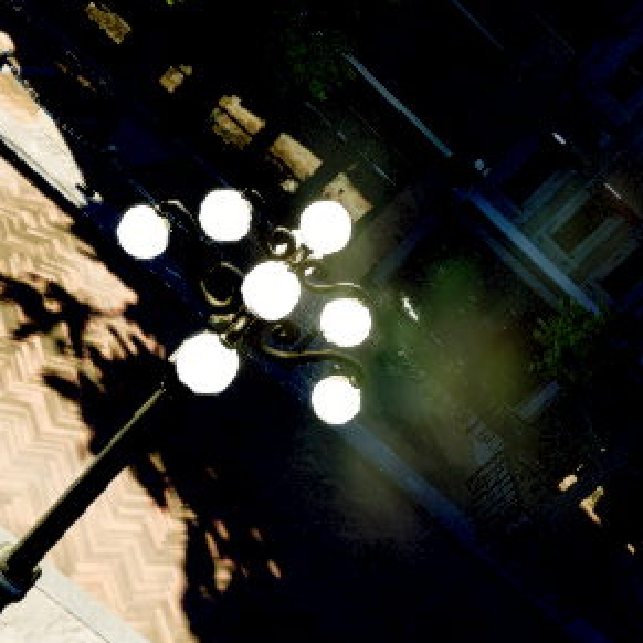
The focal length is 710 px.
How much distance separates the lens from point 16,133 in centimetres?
1051

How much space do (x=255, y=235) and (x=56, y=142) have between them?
482 cm

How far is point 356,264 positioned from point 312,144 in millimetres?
2835

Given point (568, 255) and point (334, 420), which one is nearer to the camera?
point (334, 420)

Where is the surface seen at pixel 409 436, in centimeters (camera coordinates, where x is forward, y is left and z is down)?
(1278, -161, 207)

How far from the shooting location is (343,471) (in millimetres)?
10247

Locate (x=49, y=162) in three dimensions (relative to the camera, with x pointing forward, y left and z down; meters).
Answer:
(10.58, 4.01, -2.37)

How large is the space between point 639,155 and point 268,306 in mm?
14504

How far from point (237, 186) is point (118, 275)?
22.3ft

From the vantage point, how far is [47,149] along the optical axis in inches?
428

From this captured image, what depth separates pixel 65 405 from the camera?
7123mm

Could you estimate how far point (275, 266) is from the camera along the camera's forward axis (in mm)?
2993

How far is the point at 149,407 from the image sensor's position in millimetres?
3692

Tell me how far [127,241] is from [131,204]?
28.5 ft

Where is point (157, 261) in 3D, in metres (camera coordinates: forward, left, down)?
(10.69, 2.44, -0.91)

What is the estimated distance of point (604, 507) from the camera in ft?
58.3

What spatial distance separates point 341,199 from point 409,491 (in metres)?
7.44

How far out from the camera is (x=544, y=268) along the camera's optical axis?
15867mm

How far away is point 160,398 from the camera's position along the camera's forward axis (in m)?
3.66
